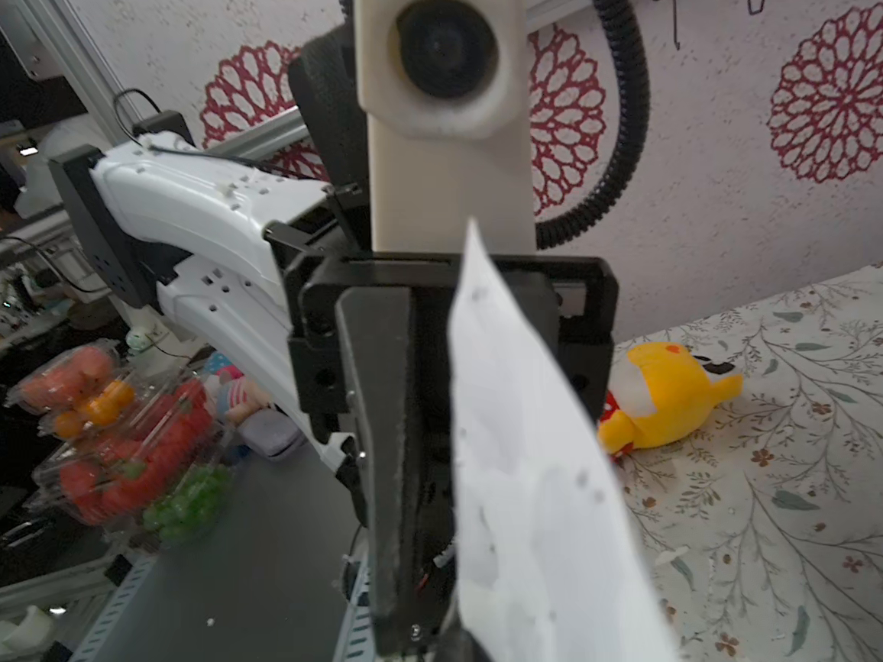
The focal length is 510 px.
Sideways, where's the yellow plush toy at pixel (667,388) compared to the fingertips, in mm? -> 154 mm to the right.
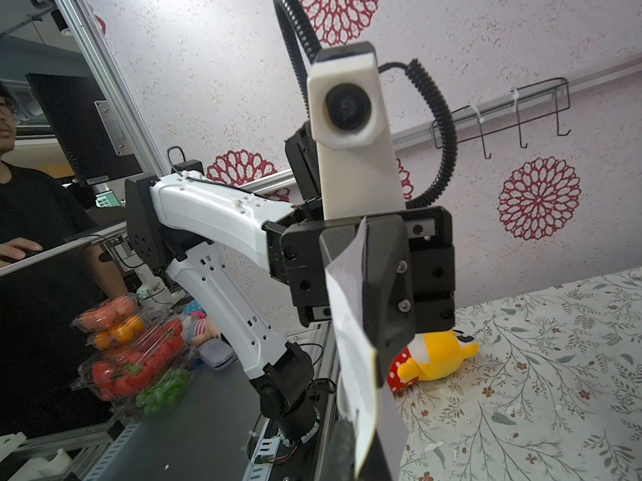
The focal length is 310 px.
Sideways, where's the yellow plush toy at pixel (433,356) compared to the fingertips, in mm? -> 124 mm to the right.
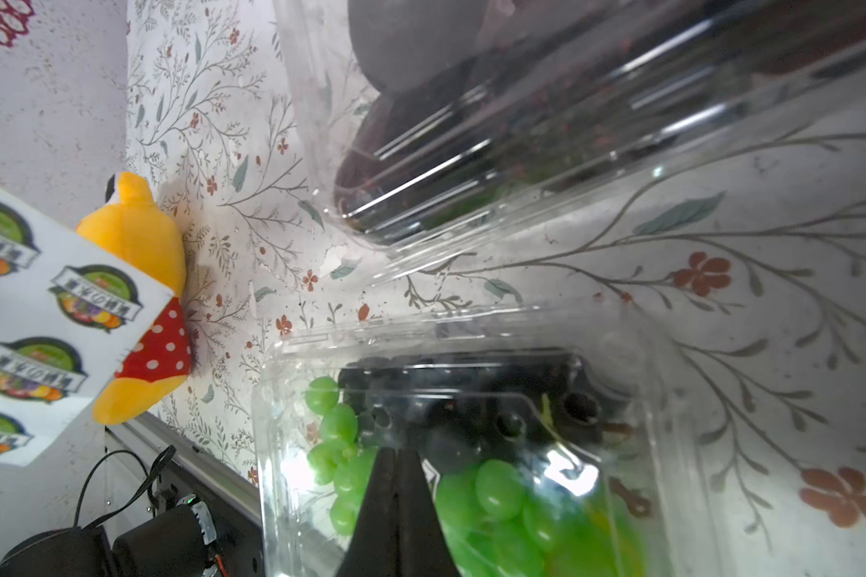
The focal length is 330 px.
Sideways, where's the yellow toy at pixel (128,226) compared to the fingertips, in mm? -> 241 mm to the left.
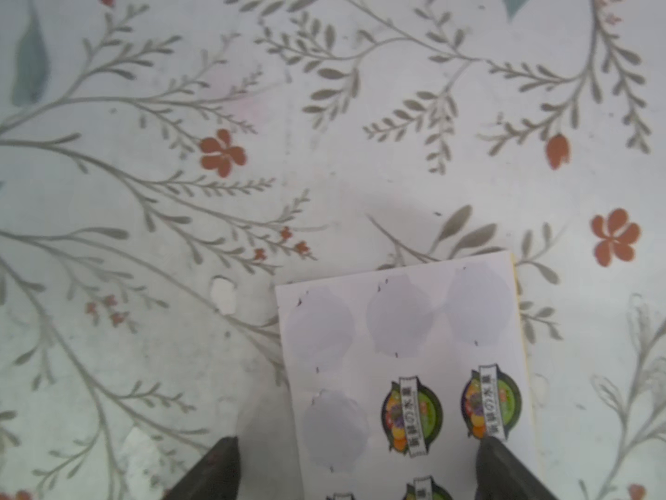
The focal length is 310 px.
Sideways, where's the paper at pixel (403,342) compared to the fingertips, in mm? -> 11 mm to the right.
